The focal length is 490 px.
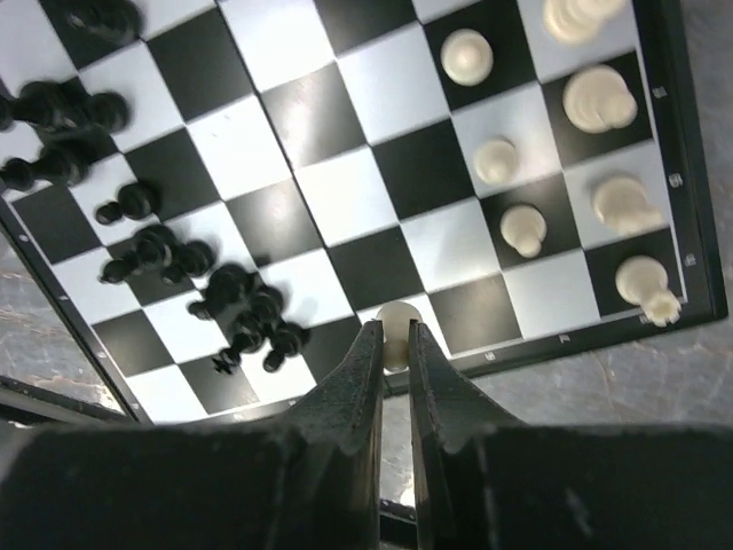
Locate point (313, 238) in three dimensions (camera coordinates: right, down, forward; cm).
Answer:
(-2.1, -1.5, 20.2)

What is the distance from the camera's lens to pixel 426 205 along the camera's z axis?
187 millimetres

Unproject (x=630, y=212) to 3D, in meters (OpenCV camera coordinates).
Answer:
(0.088, -0.021, 0.157)

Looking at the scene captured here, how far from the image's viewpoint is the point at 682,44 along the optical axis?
150 mm

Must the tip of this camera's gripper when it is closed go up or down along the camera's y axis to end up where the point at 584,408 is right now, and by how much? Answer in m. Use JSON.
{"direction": "down", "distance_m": 0.046}

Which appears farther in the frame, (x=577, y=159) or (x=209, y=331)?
(x=209, y=331)

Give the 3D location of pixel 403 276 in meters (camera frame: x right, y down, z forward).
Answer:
(0.015, 0.001, 0.201)

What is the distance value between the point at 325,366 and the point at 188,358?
0.068 metres

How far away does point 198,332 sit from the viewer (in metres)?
0.233

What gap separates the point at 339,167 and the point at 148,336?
12.7cm

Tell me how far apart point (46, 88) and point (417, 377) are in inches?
7.33

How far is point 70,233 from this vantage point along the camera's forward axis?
225 mm

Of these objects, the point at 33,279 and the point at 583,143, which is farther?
the point at 33,279

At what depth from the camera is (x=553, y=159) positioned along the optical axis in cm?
17.1

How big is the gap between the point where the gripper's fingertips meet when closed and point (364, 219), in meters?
0.061

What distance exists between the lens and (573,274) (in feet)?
0.611

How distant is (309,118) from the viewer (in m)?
0.184

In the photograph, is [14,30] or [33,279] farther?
[33,279]

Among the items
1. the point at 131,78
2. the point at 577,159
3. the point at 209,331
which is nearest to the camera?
the point at 577,159

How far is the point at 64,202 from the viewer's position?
219 mm

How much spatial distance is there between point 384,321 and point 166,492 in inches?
4.88

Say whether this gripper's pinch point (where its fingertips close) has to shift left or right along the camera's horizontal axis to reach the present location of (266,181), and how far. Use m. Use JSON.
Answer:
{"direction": "left", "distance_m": 0.048}

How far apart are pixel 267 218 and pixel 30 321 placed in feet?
0.533

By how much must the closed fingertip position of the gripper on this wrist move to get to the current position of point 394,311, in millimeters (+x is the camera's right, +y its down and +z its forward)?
(0, -6, 7)

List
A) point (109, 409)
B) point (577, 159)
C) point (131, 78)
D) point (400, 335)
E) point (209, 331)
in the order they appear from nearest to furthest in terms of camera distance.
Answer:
point (400, 335)
point (577, 159)
point (131, 78)
point (209, 331)
point (109, 409)

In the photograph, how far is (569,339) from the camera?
19.7 centimetres

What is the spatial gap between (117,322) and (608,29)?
237mm
